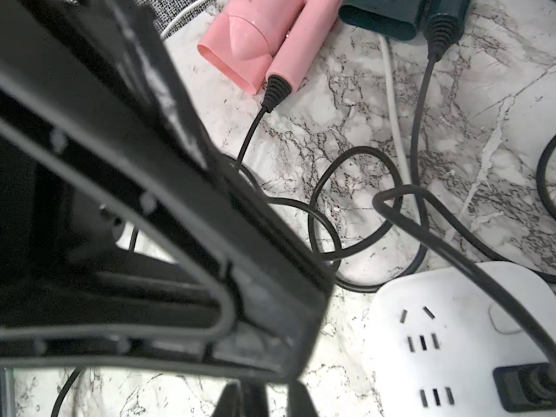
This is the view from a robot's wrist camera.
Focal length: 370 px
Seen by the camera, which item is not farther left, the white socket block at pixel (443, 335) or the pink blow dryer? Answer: the white socket block
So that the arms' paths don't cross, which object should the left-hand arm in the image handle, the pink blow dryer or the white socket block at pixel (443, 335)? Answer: the pink blow dryer
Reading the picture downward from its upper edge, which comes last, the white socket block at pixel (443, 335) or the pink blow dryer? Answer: the white socket block
